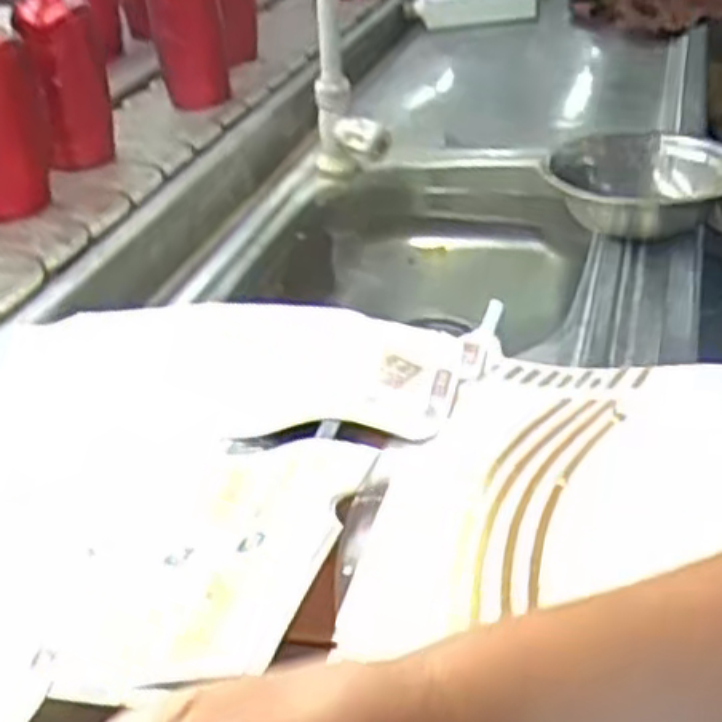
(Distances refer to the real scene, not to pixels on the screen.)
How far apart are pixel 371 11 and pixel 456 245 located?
3.452 feet

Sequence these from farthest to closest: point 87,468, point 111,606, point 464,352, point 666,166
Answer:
point 666,166, point 464,352, point 87,468, point 111,606

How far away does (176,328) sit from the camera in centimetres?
77.3

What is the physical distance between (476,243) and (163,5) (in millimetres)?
576

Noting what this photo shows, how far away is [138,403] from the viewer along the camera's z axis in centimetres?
69.6

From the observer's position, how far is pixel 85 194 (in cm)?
107.4

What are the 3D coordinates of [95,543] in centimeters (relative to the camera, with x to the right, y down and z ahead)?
(-14.9, 10.2, 57.8)

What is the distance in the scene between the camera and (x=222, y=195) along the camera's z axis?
1133 millimetres

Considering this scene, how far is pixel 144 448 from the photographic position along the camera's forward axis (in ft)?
2.10

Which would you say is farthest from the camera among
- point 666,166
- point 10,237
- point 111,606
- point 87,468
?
point 10,237

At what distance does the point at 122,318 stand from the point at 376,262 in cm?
38.3

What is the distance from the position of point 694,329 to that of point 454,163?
0.46 metres

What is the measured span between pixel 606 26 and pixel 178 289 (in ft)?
3.06

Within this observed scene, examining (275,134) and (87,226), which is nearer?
(87,226)

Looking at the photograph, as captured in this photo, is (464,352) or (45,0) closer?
(464,352)

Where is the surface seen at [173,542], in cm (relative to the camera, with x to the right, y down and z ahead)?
(-10.3, 9.9, 56.5)

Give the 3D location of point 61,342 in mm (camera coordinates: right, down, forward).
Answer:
(-221, -13, 769)

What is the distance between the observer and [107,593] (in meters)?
0.54

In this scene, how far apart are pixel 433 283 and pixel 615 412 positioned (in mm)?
367

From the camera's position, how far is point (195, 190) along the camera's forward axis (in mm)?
1073

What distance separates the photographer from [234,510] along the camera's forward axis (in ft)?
1.88

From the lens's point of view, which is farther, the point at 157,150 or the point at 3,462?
the point at 157,150

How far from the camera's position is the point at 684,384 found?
2.103 feet
